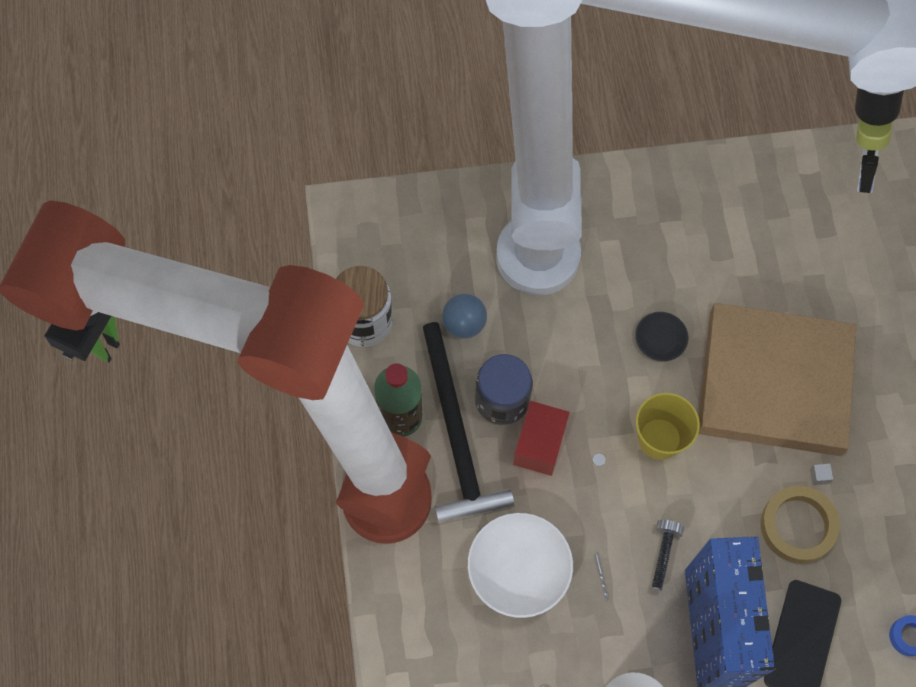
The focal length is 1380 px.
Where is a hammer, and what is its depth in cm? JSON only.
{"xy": [459, 441], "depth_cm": 198.1}
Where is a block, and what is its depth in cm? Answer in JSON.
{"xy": [540, 438], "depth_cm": 194.9}
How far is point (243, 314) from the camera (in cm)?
140.1
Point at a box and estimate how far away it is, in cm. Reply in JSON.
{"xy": [729, 614], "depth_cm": 172.4}
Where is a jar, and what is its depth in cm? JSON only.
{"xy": [374, 308], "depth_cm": 195.4}
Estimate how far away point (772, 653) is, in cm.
170.7
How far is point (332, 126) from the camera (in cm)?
314.3
